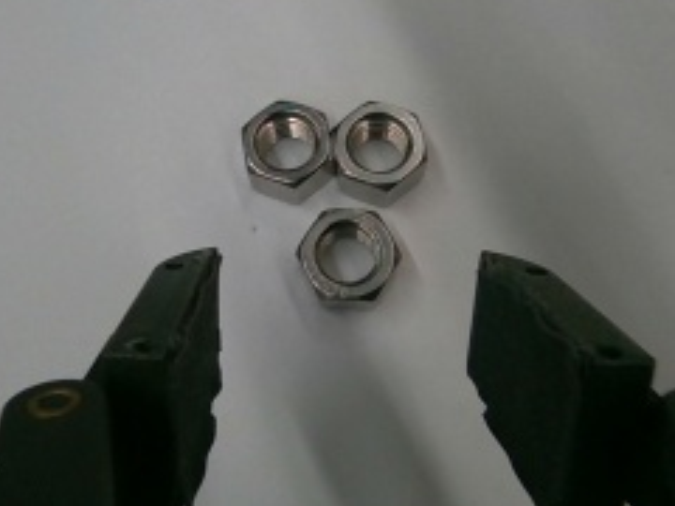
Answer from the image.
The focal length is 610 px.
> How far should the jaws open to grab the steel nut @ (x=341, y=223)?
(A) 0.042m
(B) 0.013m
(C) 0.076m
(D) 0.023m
(D)
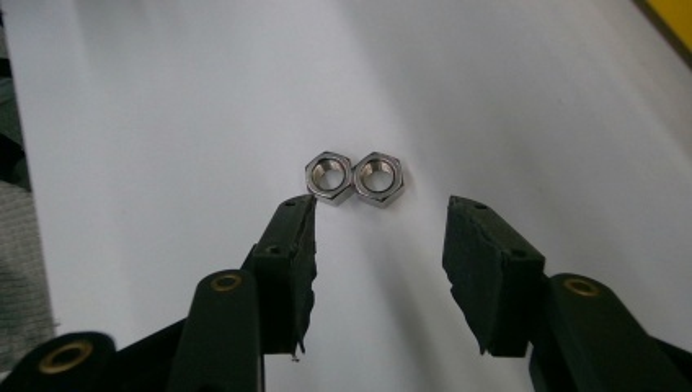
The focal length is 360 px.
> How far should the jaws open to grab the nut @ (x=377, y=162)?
0.023m.
